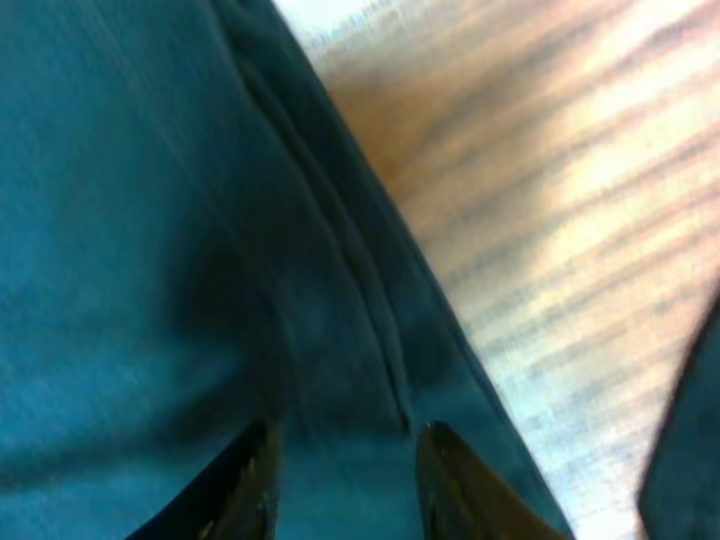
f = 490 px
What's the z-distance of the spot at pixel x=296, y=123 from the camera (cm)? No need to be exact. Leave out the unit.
10
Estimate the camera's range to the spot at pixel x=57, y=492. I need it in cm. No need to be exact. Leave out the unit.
12
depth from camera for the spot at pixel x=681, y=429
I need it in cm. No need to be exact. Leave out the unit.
12
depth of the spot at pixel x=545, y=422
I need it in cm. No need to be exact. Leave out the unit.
12
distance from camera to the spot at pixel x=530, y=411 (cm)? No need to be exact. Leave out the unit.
12
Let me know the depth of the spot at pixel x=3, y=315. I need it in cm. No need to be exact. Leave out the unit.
11
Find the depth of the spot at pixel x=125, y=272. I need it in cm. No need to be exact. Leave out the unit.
11
